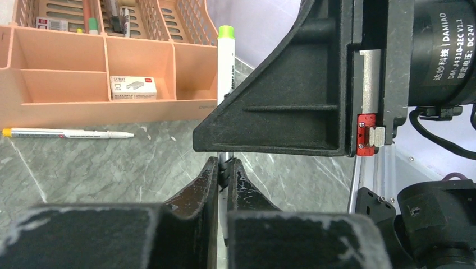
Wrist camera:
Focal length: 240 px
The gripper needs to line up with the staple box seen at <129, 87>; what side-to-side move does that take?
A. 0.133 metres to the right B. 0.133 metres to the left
B. 0.133 metres to the left
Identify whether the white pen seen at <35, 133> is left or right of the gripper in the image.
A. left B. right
A. left
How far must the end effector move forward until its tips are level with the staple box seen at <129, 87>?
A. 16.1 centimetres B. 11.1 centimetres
A. 16.1 centimetres
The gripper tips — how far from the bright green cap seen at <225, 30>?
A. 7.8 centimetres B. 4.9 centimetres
A. 7.8 centimetres
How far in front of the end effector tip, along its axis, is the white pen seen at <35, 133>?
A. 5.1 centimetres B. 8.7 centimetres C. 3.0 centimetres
B. 8.7 centimetres
